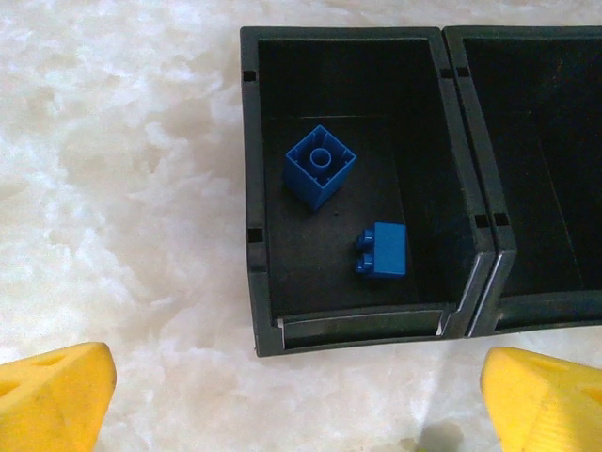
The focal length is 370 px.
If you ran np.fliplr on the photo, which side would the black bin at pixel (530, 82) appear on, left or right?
left
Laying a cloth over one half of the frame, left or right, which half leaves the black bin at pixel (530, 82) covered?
right
